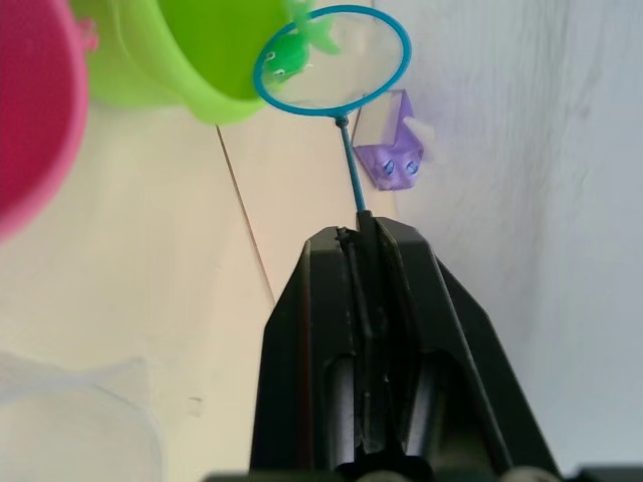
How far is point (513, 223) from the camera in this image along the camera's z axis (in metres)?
0.67

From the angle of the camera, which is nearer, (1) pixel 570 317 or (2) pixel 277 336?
(2) pixel 277 336

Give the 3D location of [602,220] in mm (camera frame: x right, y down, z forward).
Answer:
(427, -27, 592)

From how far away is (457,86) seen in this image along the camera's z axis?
60.7 cm

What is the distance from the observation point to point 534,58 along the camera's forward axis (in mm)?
543

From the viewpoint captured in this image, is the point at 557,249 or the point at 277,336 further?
the point at 557,249

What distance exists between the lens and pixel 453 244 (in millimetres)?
742

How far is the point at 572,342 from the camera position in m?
0.70

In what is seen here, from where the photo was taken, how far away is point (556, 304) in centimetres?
68.8

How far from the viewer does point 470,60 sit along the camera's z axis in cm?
58.4

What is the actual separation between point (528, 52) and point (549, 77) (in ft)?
0.15

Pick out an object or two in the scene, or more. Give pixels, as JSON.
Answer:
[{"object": "green toy fish", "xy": [286, 55]}]

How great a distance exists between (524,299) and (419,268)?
2.462 ft

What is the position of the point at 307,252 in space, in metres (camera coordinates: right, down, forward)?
(-0.003, 0.003, 0.076)

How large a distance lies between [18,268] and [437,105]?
1.965 ft

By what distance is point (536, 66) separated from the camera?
0.55 m

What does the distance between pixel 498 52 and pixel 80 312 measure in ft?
2.00

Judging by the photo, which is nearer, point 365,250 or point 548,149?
point 365,250
